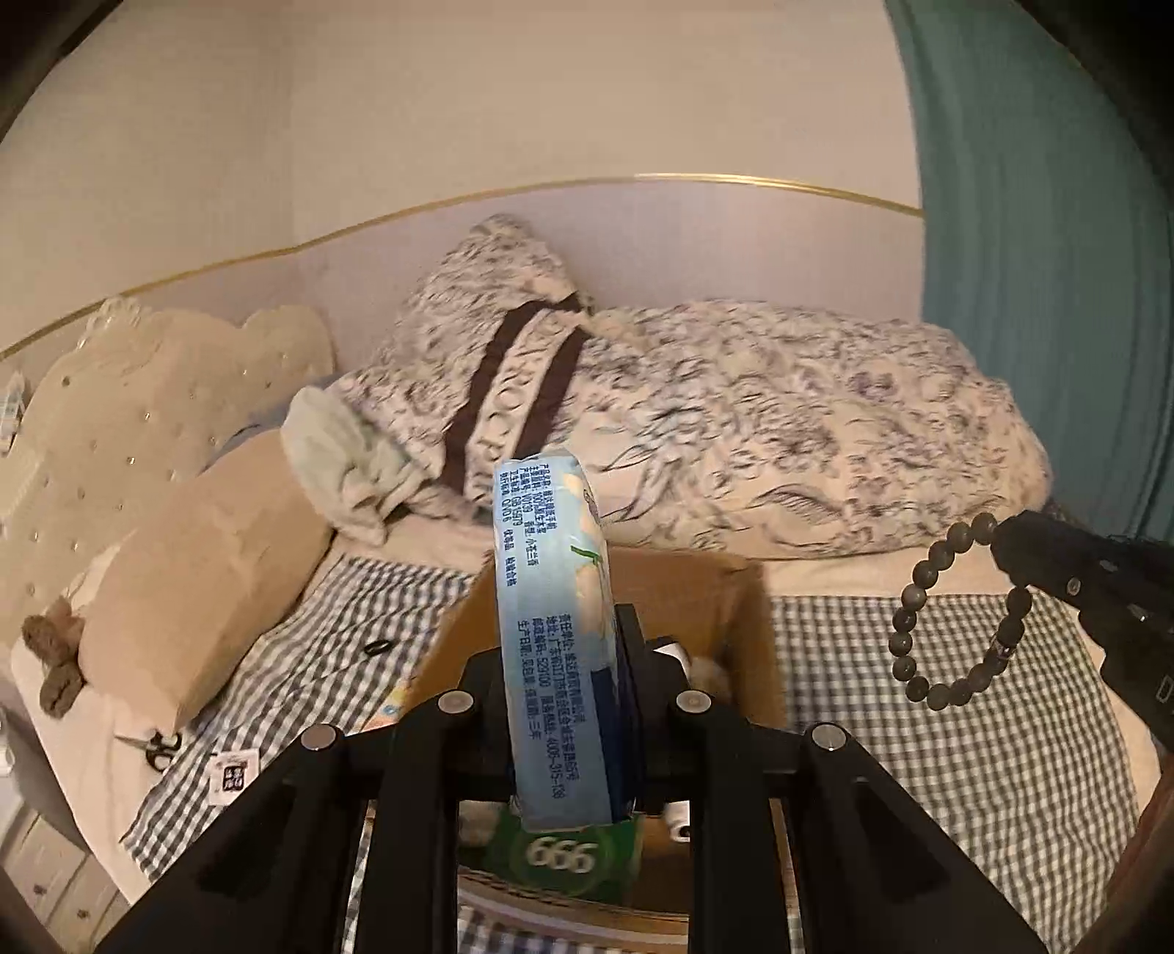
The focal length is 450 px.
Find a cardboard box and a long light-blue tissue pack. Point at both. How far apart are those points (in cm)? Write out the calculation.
Cardboard box: at (706, 601), depth ≈ 36.9 cm
Long light-blue tissue pack: at (556, 614), depth ≈ 7.5 cm
Offset across the image ≈ 13.6 cm
Depth offset = 36.9 - 7.5 = 29.4 cm
Straight-line distance = √(offset across the image² + depth offset²) = √(13.6² + 29.4²) = 32.4 cm
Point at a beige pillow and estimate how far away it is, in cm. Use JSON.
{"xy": [213, 571], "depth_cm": 44.6}
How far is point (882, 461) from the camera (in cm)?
51.2
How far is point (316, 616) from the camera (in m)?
0.514
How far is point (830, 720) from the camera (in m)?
0.341
